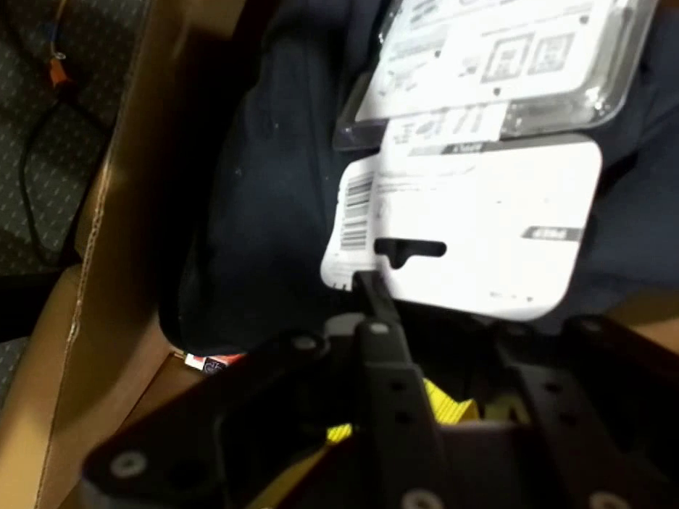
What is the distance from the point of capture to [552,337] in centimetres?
12.6

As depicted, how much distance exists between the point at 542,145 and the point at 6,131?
1.132 m

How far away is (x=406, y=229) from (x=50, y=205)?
1.022 metres

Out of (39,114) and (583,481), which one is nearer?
(583,481)

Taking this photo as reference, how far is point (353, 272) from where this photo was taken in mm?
172

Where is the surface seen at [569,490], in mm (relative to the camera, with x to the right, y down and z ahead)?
(31, 32, 75)

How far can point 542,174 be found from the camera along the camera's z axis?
5.56 inches

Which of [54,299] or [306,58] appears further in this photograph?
[54,299]

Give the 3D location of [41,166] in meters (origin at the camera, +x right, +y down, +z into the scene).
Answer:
(-0.583, -0.172, 0.996)

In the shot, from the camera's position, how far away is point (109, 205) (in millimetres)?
204

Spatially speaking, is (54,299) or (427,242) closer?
(427,242)

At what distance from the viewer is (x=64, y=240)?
39.17 inches

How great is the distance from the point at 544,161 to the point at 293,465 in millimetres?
98

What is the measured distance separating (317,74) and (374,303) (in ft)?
0.388

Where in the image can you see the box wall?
[112, 211]

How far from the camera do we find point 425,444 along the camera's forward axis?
8.3cm

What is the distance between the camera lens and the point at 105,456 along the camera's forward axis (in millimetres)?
83

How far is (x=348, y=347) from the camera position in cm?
13.0
